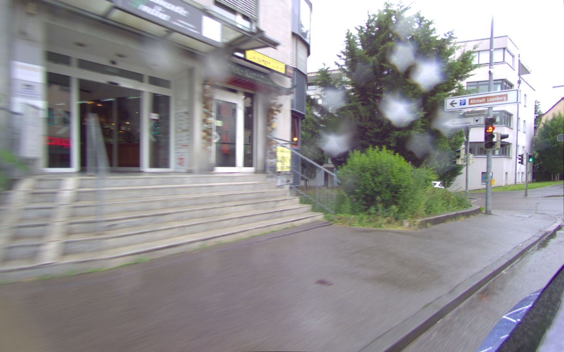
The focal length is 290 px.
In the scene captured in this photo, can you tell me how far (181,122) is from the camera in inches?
328

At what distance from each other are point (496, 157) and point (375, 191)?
27488 mm

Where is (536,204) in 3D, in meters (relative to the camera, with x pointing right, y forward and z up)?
(14.09, 15.92, -1.64)

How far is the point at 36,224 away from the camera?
373 cm

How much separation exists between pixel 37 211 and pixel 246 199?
3502 millimetres

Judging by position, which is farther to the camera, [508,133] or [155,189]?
[508,133]

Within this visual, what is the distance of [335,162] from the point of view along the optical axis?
634 inches

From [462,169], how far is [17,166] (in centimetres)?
2955

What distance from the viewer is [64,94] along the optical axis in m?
10.4

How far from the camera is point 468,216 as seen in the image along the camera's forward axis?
9.17 metres

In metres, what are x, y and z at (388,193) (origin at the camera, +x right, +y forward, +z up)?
(2.99, 7.87, -0.54)

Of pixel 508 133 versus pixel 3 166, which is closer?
pixel 3 166

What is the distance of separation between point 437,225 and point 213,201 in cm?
561

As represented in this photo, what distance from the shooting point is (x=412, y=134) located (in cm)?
1258

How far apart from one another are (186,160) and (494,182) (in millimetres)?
31155

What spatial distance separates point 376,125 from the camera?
14240 mm

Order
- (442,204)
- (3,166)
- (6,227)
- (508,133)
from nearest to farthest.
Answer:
1. (6,227)
2. (3,166)
3. (442,204)
4. (508,133)

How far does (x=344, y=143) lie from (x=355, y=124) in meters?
1.10

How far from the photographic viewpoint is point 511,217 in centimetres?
988

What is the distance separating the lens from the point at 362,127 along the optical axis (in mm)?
15304

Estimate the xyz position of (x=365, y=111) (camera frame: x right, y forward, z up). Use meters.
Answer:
(4.22, 14.10, 2.87)

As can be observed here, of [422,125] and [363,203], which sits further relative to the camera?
[422,125]

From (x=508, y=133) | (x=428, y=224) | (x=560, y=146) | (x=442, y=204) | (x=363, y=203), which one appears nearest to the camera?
(x=428, y=224)
